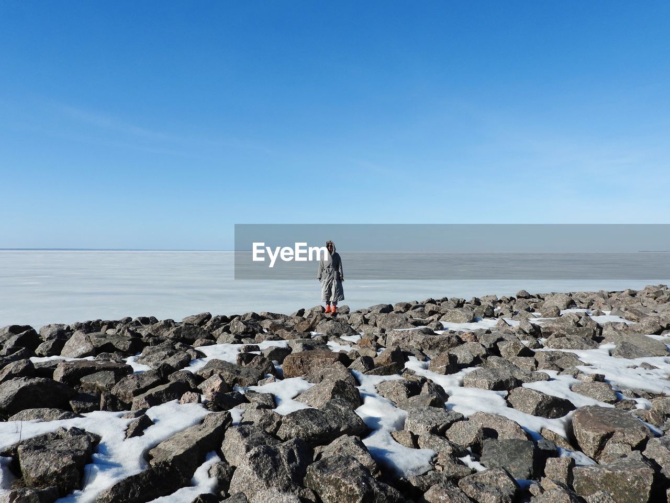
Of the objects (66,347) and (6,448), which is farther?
(66,347)

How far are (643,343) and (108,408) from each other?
6778 mm

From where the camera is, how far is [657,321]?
7387mm

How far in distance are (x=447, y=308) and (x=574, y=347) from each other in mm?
3398

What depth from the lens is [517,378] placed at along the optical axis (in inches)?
192

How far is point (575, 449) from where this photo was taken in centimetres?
362

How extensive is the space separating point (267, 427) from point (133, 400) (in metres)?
1.44

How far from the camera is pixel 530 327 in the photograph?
720cm

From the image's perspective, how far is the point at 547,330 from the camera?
711 cm

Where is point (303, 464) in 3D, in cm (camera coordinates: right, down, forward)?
(-21, 142, 300)

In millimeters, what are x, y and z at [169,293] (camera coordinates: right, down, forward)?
(-5556, 1396, 15102)

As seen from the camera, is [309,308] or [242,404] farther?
[309,308]

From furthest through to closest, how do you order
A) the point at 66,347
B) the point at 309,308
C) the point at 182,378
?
1. the point at 309,308
2. the point at 66,347
3. the point at 182,378

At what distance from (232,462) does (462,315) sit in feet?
19.9

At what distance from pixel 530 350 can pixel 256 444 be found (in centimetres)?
417

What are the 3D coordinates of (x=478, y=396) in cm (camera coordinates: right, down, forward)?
(139, 141, 438)

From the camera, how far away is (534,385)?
186 inches

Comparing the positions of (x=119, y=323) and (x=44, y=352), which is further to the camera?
(x=119, y=323)

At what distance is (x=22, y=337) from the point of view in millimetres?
6238

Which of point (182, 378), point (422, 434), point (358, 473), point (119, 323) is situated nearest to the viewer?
point (358, 473)

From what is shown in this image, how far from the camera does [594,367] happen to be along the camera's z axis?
5.42 metres

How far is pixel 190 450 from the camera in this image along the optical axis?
3.12m

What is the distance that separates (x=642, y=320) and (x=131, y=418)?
815 centimetres
